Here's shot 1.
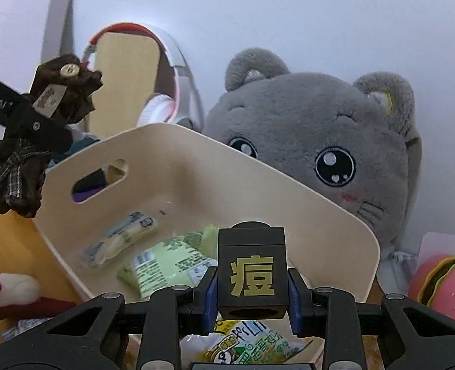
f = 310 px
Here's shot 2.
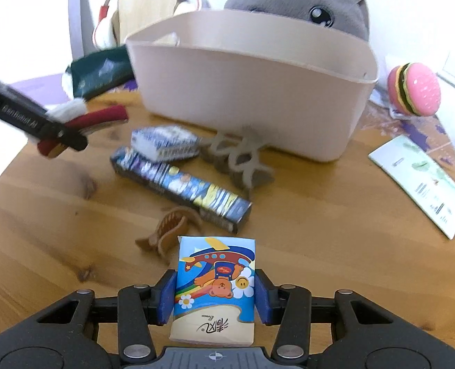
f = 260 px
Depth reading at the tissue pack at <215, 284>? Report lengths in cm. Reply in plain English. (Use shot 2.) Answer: Its depth is about 11.9 cm.
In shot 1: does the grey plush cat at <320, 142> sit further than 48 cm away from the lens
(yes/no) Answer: no
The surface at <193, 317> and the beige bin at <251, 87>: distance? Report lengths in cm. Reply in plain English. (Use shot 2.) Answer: 21.1 cm or so.
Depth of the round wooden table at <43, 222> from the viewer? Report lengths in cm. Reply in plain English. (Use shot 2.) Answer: 23.8 cm from the camera.
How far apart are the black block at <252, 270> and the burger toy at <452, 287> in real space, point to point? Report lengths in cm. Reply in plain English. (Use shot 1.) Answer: Best guess: 24.2 cm.
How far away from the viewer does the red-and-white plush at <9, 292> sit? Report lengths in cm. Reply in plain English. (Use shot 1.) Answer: It's roughly 25.1 cm from the lens.
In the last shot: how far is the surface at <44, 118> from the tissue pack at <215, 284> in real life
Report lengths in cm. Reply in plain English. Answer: Roughly 17.3 cm in a straight line.
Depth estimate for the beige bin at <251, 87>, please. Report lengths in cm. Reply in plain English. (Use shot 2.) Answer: Depth: 24.4 cm.
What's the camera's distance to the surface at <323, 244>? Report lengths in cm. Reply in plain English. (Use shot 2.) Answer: That's 22.8 cm.
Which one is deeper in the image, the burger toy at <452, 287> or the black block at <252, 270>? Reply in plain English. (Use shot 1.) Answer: The burger toy is more distant.
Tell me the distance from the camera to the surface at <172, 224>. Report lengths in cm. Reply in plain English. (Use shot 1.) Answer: 40.1 cm.
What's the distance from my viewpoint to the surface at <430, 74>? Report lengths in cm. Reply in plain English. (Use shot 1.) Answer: Approximately 27.8 cm.
